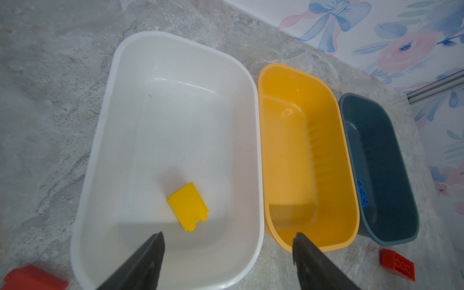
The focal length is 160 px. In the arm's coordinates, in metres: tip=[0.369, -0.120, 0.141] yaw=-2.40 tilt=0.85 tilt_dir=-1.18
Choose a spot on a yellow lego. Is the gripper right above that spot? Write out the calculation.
Yellow lego: at (187, 204)
Spot straight below the gripper: (194, 225)
Offset right in the image ≈ -0.010 m
Offset up in the image ≈ 0.020 m
Image right, in the arm's axes = (cos(yaw), sin(yaw)) = (cos(-2.40), sin(-2.40)) = (-0.737, -0.675)
Image up, in the arm's axes = (-sin(yaw), cos(yaw)) = (0.675, -0.737)
Move = offset right × image right + offset up × image up = -0.010 × (-0.737, -0.675) + 0.020 × (0.675, -0.737) = (0.021, -0.008) m
New position = tip + move = (0.369, -0.120) + (0.021, -0.008) = (0.390, -0.128) m
Length of the move = √(0.021² + (-0.008)²) = 0.022 m
Lined up (within 0.02 m)? 0.022 ≥ 0.02, so no
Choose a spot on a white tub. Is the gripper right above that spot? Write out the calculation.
White tub: at (177, 132)
Spot straight below the gripper: (194, 225)
Offset right in the image ≈ -0.026 m
Offset up in the image ≈ 0.111 m
Image right, in the arm's axes = (cos(yaw), sin(yaw)) = (cos(-2.40), sin(-2.40)) = (-0.737, -0.675)
Image up, in the arm's axes = (-sin(yaw), cos(yaw)) = (0.675, -0.737)
Move = offset right × image right + offset up × image up = -0.026 × (-0.737, -0.675) + 0.111 × (0.675, -0.737) = (0.094, -0.064) m
New position = tip + move = (0.369, -0.120) + (0.094, -0.064) = (0.463, -0.184) m
Length of the move = √(0.094² + (-0.064)²) = 0.114 m
Lined up (within 0.02 m)? 0.114 ≥ 0.02, so no
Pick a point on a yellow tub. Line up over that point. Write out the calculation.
Yellow tub: at (308, 182)
Spot straight below the gripper: (194, 225)
Offset right in the image ≈ 0.207 m
Offset up in the image ≈ 0.056 m
Image right, in the arm's axes = (cos(yaw), sin(yaw)) = (cos(-2.40), sin(-2.40)) = (-0.737, -0.675)
Image up, in the arm's axes = (-sin(yaw), cos(yaw)) = (0.675, -0.737)
Move = offset right × image right + offset up × image up = 0.207 × (-0.737, -0.675) + 0.056 × (0.675, -0.737) = (-0.115, -0.181) m
New position = tip + move = (0.369, -0.120) + (-0.115, -0.181) = (0.254, -0.301) m
Length of the move = √((-0.115)² + (-0.181)²) = 0.214 m
Lined up already (within 0.02 m)? 0.214 ≥ 0.02, so no
